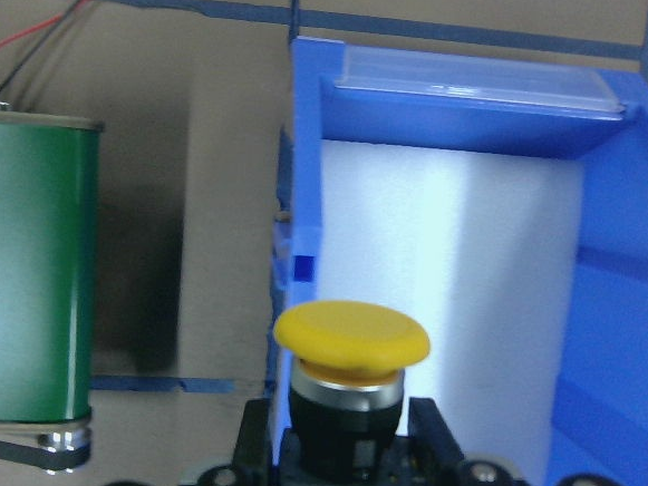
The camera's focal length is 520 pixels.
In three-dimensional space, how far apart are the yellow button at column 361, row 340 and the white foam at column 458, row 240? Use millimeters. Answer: 204 mm
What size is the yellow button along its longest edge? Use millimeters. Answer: 41 mm
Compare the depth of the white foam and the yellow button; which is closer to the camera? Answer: the yellow button
